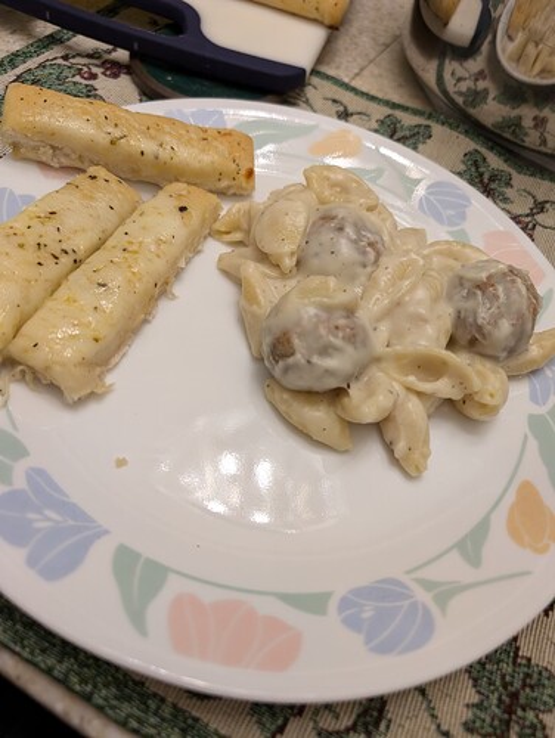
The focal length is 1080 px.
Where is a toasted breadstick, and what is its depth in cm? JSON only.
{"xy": [114, 292], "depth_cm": 43.1}
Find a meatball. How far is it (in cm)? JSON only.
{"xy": [313, 346], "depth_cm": 41.1}
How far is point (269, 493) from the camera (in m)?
0.407
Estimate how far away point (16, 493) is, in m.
0.380
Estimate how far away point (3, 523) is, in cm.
36.8
